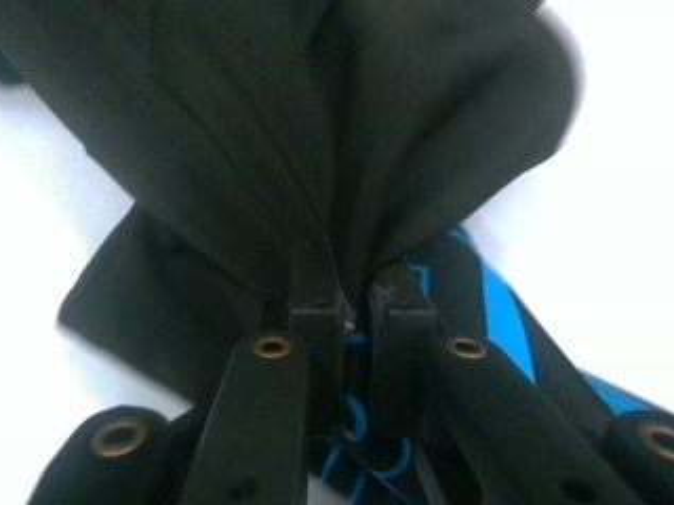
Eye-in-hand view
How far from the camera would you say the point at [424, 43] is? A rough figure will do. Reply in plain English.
It's 6 inches away.
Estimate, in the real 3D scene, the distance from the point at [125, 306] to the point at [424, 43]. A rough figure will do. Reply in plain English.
Estimated: 5 inches.
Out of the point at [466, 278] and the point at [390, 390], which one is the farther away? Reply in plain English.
It's the point at [466, 278].
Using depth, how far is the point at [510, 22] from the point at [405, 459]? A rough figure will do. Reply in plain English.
It's about 6 inches.
